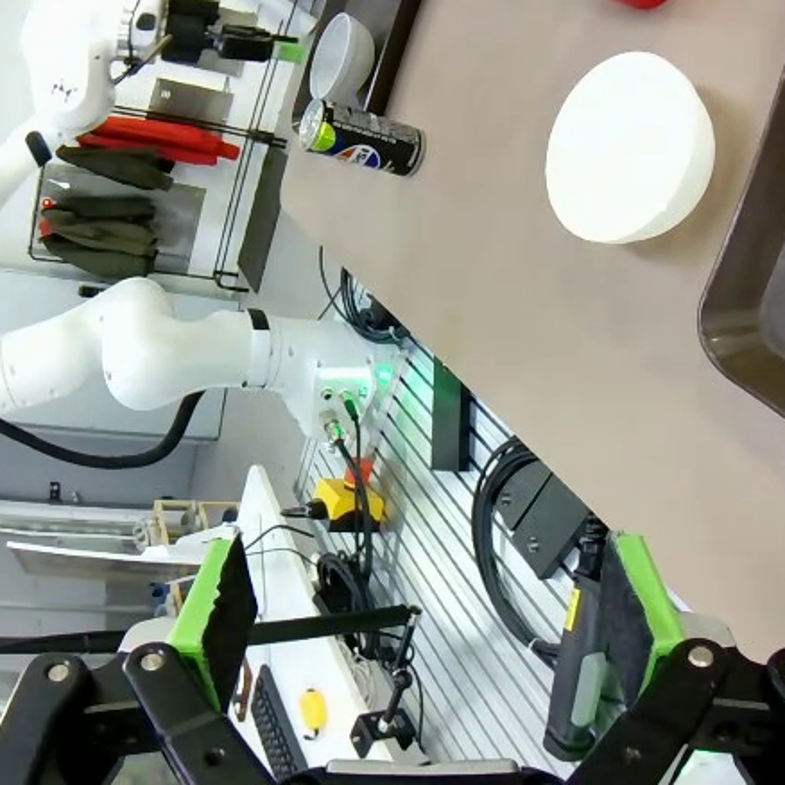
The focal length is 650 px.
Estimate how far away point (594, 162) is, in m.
0.35
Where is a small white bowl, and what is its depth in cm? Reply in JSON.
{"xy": [346, 51], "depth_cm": 68.1}
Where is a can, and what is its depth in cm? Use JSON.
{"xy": [362, 138], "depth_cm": 58.3}
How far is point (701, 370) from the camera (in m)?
0.34
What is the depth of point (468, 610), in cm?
72.7
